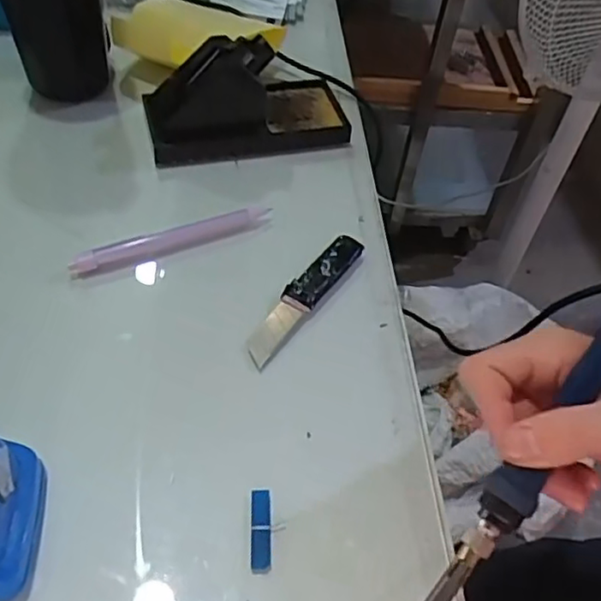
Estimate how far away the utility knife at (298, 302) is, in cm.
40.2
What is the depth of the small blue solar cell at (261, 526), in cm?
30.6
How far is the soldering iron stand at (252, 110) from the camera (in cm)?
49.6
